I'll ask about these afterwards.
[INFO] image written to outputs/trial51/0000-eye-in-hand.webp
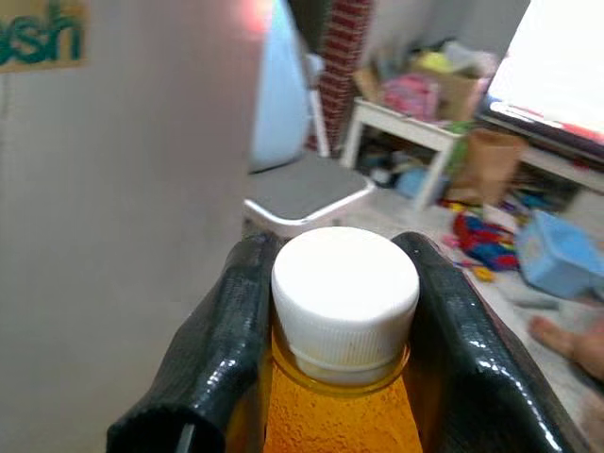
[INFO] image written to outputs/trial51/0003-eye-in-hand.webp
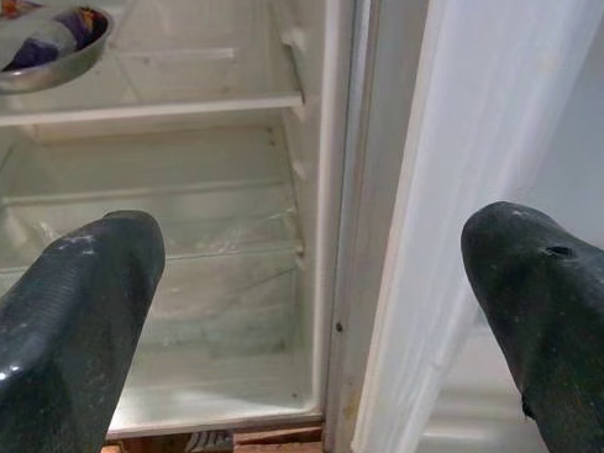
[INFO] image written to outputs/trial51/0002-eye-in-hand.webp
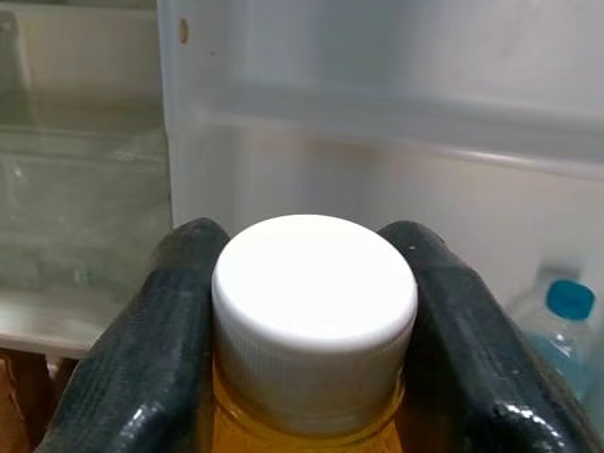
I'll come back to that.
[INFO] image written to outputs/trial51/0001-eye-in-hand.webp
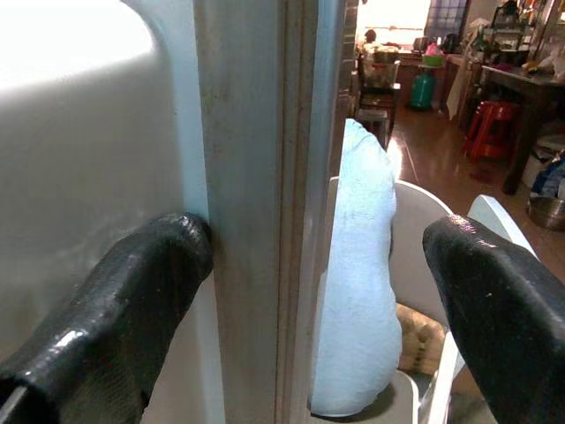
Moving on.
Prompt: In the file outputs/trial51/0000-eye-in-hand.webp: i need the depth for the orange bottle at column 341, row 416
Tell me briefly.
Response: Around 74 millimetres.

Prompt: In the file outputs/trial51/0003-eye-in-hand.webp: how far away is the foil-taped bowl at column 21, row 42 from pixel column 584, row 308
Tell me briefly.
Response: approx 502 millimetres

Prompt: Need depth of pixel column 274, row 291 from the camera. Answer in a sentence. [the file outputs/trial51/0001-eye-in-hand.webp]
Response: It's roughly 105 millimetres from the lens.

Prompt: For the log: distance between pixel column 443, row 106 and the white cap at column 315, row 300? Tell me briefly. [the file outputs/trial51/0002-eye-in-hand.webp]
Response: About 315 millimetres apart.

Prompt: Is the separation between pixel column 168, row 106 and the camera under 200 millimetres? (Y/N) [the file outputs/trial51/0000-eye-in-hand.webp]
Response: N

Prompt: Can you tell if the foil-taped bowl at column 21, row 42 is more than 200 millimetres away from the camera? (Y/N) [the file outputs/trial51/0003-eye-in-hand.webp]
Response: Y

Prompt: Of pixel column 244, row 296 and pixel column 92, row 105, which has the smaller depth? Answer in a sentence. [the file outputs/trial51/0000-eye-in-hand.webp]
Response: Pixel column 244, row 296 is nearer.

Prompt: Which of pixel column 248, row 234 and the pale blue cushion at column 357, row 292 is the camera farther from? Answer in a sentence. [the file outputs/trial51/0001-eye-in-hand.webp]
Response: The pale blue cushion at column 357, row 292 is deeper.

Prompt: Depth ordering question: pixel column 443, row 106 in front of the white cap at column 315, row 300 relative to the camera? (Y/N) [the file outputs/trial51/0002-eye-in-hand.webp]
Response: N

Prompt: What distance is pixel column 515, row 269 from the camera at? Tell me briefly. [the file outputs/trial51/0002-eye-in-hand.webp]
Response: Maybe 410 millimetres.

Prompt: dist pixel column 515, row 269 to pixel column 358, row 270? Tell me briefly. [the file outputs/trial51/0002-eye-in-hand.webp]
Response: ~369 millimetres

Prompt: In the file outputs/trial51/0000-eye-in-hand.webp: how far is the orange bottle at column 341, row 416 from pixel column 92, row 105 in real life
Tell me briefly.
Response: 312 millimetres or so.

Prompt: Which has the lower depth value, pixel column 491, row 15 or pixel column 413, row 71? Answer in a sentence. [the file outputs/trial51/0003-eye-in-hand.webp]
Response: Pixel column 491, row 15 is nearer the lens.

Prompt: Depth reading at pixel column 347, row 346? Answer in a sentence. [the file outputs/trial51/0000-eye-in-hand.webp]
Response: I'd say 66 millimetres.

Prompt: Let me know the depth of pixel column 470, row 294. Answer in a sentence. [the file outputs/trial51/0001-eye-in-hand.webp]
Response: The depth is 79 millimetres.

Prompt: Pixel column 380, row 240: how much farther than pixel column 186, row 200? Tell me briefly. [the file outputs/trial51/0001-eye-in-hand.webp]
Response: 388 millimetres, approximately.

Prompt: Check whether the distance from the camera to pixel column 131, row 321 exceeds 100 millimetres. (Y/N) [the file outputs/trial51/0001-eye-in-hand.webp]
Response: N

